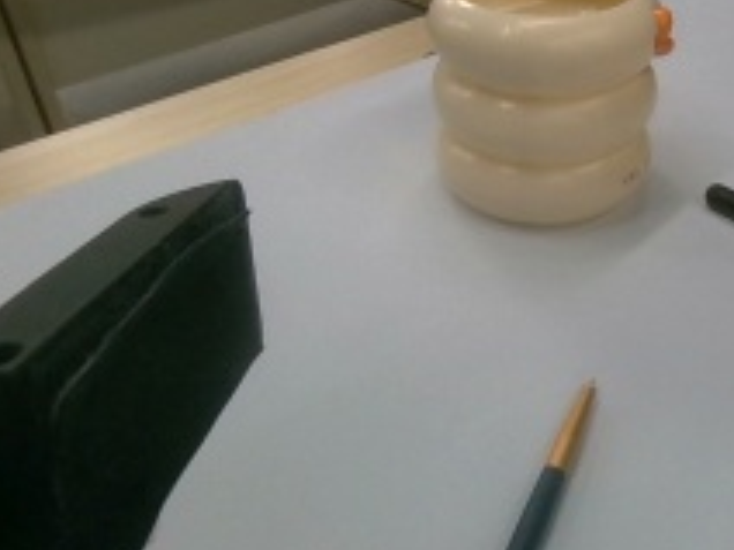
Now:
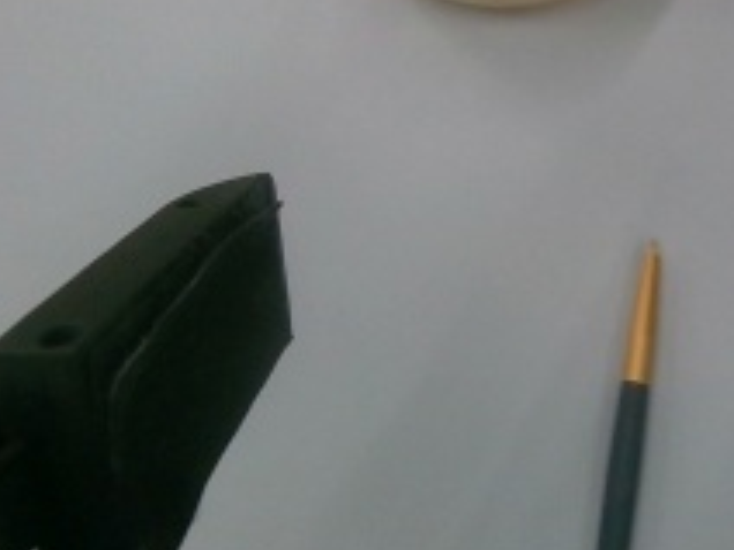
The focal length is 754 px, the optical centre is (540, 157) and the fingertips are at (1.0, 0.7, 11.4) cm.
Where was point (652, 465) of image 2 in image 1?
[557, 535]
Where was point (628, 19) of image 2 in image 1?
[610, 246]
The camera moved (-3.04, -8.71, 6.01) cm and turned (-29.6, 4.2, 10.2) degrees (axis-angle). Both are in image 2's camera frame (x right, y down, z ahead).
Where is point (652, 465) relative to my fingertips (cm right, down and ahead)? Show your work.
In image 1: (557, 535)
Lens distortion: small
With the camera's turn undone = (557, 535) rotated by (29.6, -4.2, -10.2) degrees = (529, 116)
Shift in y = 116 − 465 = -349 px
Pixels from centre = 116 − 157 = -41 px
Depth = (focal length × move down − pixels from centre × move ahead) / shift = (754 × (-8.71) − (-41) × 6.01) / (-349) = (-6567.34 − (-246.41)) / (-349) = -6320.93 / (-349) = 18.1 cm
Right of the camera = (x − centre x) × depth / focal length = (652 − 540) × 18.1 / 754 = 2.7 cm
Down from the camera = (y − centre y) × depth / focal length = (465 − 157) × 18.1 / 754 = 7.4 cm
From the fingertips = (right, down, depth) − fingertips = (2.7, 7.4, 18.1) − (1.0, 0.7, 11.4) = (1.7, 6.7, 6.7) cm
Between the fingers? no
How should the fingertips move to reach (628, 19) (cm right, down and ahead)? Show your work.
In image 1: (610, 246)
Lens distortion: small
With the camera's turn undone = (610, 246) rotated by (29.6, -4.2, -10.2) degrees = (536, -169)
Shift in y = -169 − 19 = -188 px
Pixels from centre = -169 − 157 = -326 px
Depth = (focal length × move down − pixels from centre × move ahead) / shift = (754 × (-8.71) − (-326) × 6.01) / (-188) = (-6567.34 − (-1959.26)) / (-188) = -4608.08 / (-188) = 24.5 cm
Right of the camera = (x − centre x) × depth / focal length = (628 − 540) × 24.5 / 754 = 2.9 cm
Down from the camera = (y − centre y) × depth / focal length = (19 − 157) × 24.5 / 754 = -4.5 cm
From the fingertips = (right, down, depth) − fingertips = (2.9, -4.5, 24.5) − (1.0, 0.7, 11.4) = (1.9, -5.2, 13.1) cm
Between the fingers? no
